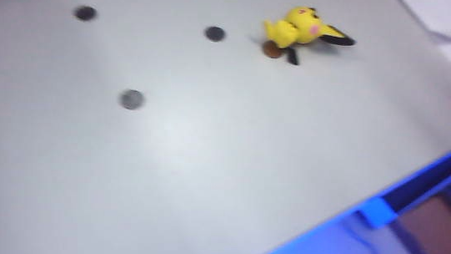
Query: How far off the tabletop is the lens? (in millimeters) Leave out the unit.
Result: 238
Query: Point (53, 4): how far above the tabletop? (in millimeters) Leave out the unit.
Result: 0
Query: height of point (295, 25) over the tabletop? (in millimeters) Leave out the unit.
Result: 22
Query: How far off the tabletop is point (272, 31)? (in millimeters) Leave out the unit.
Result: 17
